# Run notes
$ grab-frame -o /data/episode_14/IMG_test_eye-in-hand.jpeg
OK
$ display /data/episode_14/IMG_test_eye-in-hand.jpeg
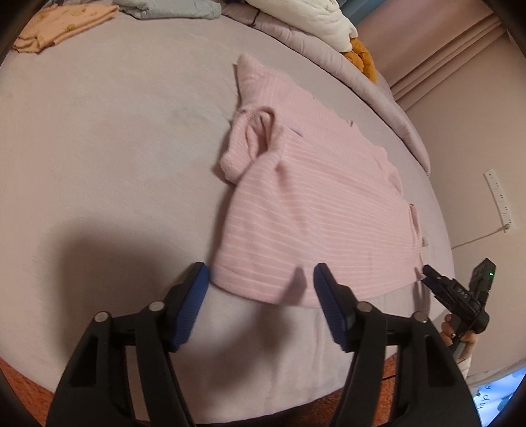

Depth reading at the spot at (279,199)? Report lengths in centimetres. 14.3 centimeters
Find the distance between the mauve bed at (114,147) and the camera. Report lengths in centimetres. 11.0 centimeters
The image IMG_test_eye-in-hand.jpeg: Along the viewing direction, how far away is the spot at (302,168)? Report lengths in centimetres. 17.5 centimeters
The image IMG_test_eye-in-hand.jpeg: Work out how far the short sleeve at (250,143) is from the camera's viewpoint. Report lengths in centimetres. 15.9 centimeters
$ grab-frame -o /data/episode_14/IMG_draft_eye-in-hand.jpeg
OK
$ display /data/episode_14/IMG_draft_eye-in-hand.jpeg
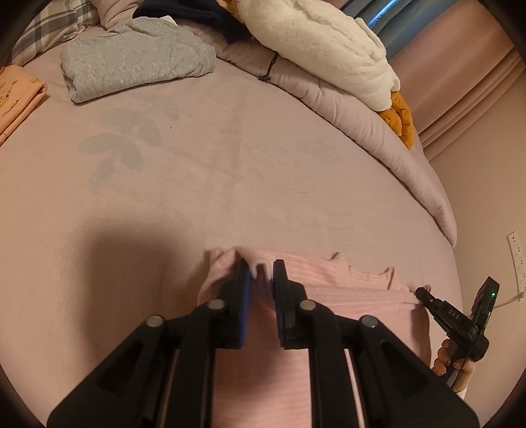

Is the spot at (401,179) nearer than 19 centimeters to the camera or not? no
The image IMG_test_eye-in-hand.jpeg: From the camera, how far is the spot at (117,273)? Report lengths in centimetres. 8.6 centimeters
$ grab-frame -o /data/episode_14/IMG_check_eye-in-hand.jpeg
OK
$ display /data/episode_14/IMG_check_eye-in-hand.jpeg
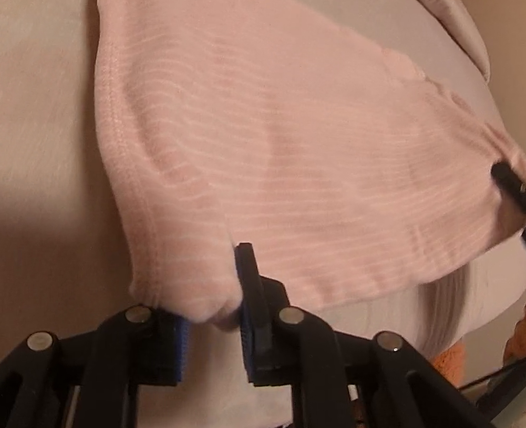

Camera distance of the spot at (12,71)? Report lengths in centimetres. 10.7 centimeters
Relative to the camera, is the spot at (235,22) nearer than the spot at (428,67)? yes
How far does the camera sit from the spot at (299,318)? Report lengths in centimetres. 8.2 centimeters
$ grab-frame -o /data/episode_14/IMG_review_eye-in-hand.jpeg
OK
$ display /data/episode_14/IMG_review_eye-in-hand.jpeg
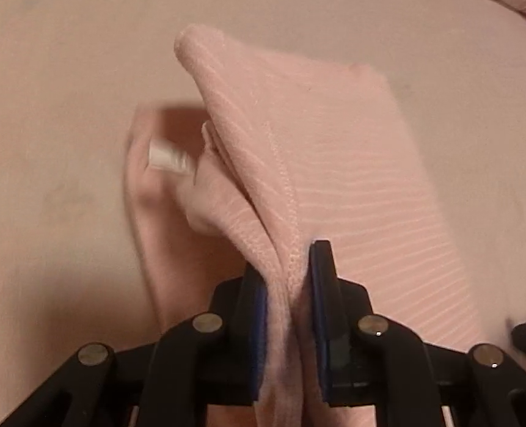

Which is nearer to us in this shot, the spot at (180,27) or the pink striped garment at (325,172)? the pink striped garment at (325,172)
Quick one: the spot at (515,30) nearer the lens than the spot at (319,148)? no
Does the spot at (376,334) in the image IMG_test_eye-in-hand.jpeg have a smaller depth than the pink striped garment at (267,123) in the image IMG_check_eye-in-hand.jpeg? yes
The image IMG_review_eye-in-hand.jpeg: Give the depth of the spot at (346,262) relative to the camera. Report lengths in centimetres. 17.0 centimeters
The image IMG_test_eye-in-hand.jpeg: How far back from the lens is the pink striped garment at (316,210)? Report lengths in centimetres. 16.4 centimeters
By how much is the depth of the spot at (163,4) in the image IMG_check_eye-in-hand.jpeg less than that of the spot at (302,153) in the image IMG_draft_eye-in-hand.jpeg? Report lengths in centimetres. 13.5 centimeters
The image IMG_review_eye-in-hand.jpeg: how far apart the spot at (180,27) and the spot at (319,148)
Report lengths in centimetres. 18.4 centimeters
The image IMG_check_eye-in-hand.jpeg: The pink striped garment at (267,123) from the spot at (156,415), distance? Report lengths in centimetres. 15.6 centimeters
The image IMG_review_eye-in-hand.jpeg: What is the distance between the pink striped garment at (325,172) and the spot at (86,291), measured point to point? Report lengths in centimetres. 14.0 centimeters
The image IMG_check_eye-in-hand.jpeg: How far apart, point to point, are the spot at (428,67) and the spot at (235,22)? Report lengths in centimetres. 40.0 centimeters
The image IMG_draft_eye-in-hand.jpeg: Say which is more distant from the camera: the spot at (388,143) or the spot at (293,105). the spot at (388,143)
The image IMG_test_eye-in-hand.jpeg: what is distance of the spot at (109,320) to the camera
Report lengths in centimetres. 5.6 centimeters
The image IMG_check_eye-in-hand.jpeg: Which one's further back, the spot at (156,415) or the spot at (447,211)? the spot at (447,211)
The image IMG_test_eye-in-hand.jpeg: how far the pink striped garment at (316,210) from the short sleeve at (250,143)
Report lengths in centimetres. 7.7 centimeters
